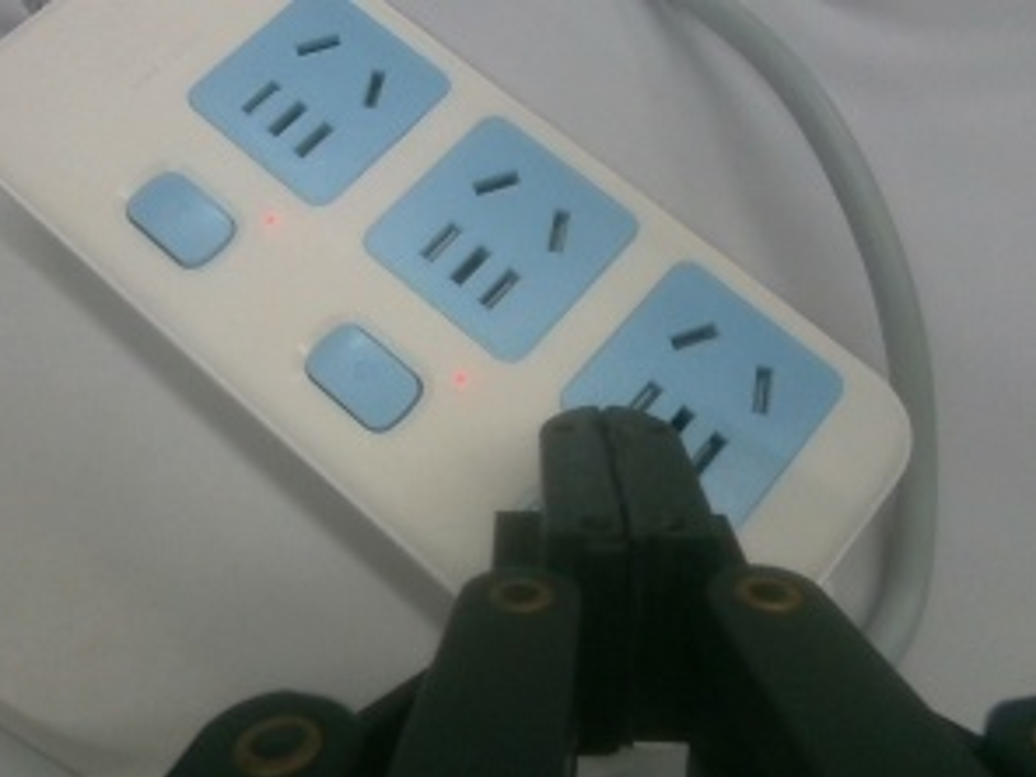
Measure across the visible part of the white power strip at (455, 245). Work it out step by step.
Actual span ≈ 6.9 cm
Opposite edges: (298, 449), (549, 126)
Span in pixels = √((549 - 298)² + (449 - 126)²) = 409 px
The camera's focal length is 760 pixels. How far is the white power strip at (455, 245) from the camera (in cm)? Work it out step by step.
Distance from the camera = focal length × actual span / span in pixels = 760 × 6.9 / 409 = 12.8 cm
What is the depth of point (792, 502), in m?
0.116
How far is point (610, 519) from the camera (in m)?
0.078
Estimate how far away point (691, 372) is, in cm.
12.1
